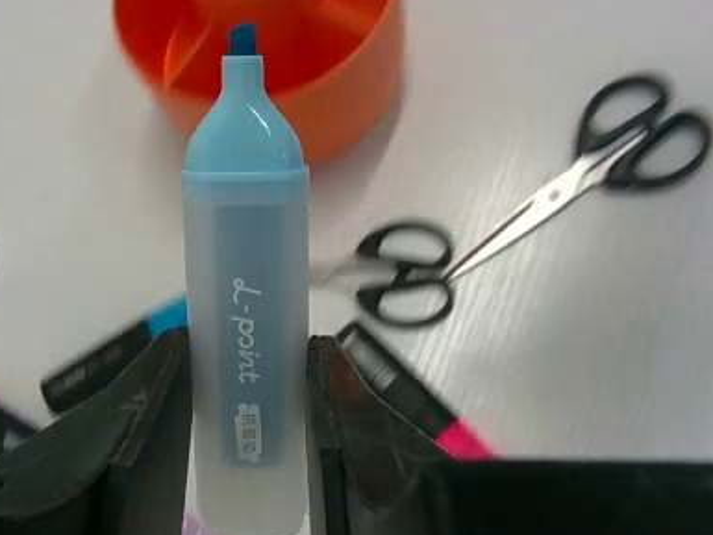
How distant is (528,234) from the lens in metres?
0.394

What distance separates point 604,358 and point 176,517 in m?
0.293

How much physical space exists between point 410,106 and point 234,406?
0.319 m

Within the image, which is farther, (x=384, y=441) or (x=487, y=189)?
(x=487, y=189)

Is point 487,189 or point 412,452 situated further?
point 487,189

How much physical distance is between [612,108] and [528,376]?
0.156m

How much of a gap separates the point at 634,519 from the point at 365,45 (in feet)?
1.038

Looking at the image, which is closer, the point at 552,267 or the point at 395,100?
the point at 552,267

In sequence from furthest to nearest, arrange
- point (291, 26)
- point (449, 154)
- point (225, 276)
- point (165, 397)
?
point (449, 154) > point (291, 26) > point (225, 276) > point (165, 397)

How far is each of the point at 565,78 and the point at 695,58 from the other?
69 mm

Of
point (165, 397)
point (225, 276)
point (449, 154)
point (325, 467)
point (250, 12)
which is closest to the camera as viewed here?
point (325, 467)

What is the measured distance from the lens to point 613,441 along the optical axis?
357 mm

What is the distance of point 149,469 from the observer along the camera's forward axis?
0.092m

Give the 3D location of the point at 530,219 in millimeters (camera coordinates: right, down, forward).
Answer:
(91, -25, 395)

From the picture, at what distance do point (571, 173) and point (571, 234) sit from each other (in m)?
0.034

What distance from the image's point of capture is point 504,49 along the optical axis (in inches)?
17.00

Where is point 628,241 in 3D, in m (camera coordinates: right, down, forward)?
(0.138, -0.013, 0.387)

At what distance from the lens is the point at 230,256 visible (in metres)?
0.127

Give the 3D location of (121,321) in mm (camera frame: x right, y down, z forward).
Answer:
(-135, 31, 404)

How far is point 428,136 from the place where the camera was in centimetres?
41.9

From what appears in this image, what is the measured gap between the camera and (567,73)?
422mm

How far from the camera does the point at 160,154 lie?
0.436 m

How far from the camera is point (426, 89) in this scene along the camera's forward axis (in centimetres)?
42.9
